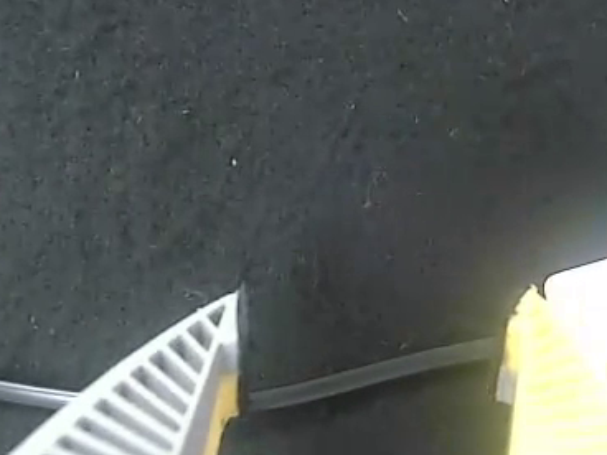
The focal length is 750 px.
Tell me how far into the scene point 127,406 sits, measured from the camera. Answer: Roughly 3.9 in.
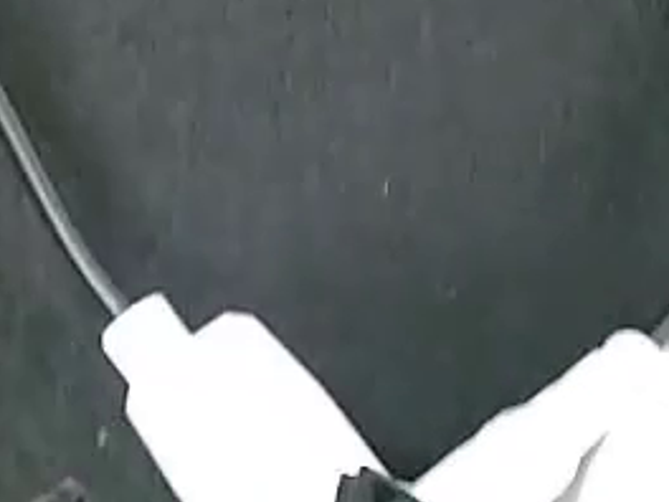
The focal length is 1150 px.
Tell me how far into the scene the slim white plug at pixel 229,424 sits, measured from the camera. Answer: Roughly 5.5 in.
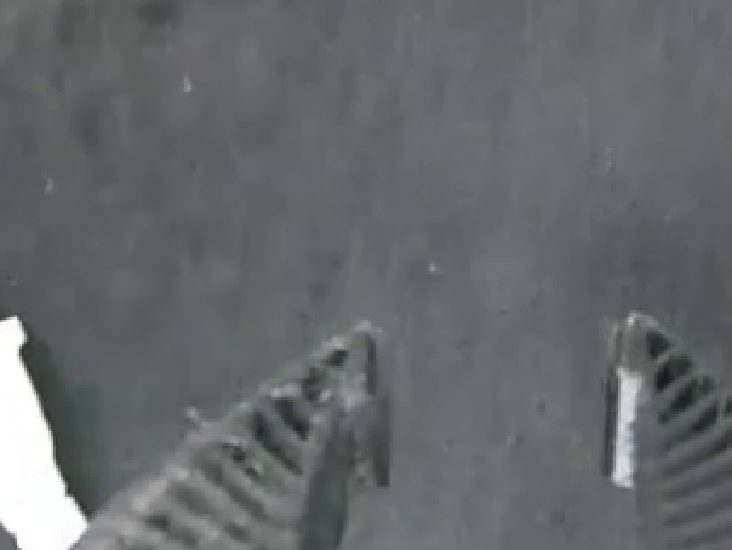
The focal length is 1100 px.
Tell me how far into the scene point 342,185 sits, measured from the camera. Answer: Roughly 6.6 in.
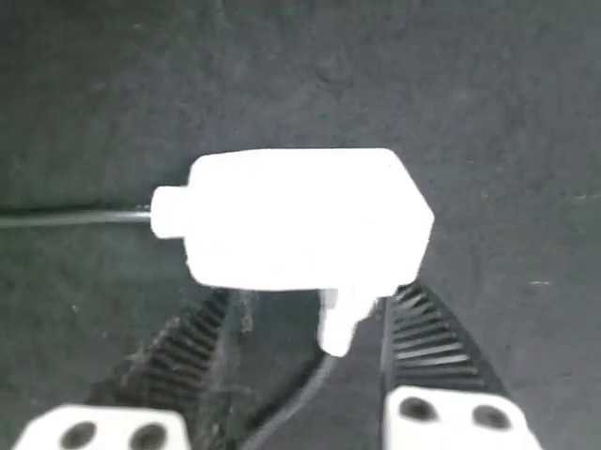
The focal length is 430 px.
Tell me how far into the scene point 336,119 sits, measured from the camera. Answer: Roughly 4.1 in.
